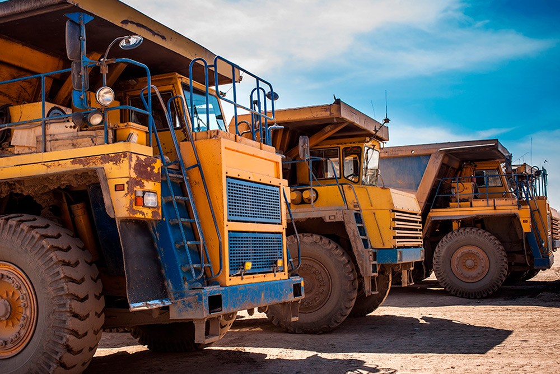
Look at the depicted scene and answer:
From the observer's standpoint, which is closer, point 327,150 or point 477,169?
point 327,150

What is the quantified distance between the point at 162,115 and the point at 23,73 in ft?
4.97

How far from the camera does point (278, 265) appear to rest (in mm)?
6363

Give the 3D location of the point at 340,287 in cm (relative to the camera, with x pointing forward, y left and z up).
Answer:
(880, -89, -147)

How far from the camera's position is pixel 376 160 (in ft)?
37.0

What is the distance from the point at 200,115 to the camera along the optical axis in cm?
700

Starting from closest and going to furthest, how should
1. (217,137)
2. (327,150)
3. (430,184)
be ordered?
(217,137) → (327,150) → (430,184)

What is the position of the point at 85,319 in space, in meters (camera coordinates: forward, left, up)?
(4.82, 1.55, -1.06)

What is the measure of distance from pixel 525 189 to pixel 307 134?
21.2 feet

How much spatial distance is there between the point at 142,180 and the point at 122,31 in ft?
6.36

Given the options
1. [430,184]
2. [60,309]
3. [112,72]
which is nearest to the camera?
[60,309]

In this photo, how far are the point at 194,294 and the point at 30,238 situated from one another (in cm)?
143

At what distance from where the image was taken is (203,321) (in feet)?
16.8

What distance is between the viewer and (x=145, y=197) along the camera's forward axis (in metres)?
4.91

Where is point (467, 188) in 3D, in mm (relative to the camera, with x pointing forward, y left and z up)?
(14828, -4597, -41)

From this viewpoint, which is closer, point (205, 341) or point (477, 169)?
point (205, 341)

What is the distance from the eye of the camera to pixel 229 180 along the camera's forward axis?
5.76 metres

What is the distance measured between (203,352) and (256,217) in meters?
2.02

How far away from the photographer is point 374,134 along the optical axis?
10.8 m

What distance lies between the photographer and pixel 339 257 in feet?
29.3

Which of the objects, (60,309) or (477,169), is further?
(477,169)

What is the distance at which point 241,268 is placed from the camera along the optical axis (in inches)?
225

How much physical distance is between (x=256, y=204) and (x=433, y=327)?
182 inches
